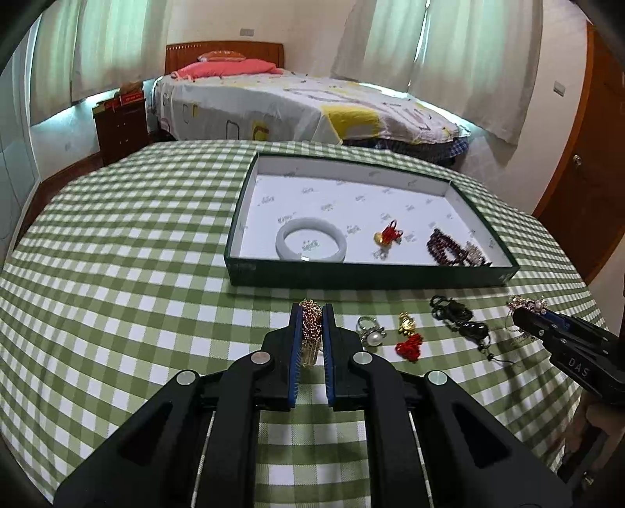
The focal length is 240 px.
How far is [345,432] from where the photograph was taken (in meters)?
0.122

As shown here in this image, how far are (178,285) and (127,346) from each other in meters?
0.072

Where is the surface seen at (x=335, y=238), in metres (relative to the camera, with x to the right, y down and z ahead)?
(0.024, -0.014, 0.249)

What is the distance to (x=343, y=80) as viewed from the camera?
1.755 metres

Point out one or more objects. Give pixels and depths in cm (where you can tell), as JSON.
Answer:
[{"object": "bed", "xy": [293, 106], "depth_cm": 52.8}, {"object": "red knot charm", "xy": [389, 237], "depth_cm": 25.2}, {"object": "table", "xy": [117, 235], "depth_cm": 21.2}, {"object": "gold chain", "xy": [311, 332]}, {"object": "pearl ring", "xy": [371, 334]}, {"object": "white bangle", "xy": [311, 244]}]

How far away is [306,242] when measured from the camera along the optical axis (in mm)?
243

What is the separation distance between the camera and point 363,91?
1162 mm

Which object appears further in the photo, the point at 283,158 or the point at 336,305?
the point at 283,158

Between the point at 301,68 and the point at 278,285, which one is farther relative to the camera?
the point at 301,68

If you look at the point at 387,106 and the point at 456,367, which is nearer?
the point at 456,367

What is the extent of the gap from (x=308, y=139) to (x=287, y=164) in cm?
24.5

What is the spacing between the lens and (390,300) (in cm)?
20.6

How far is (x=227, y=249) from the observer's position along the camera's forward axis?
0.572ft

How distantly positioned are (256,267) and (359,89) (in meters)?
1.469

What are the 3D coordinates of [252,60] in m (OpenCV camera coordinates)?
(-0.541, -1.740, 1.620)

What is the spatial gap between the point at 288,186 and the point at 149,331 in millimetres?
246

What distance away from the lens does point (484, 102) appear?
1.061 meters

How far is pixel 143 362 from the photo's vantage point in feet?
0.424
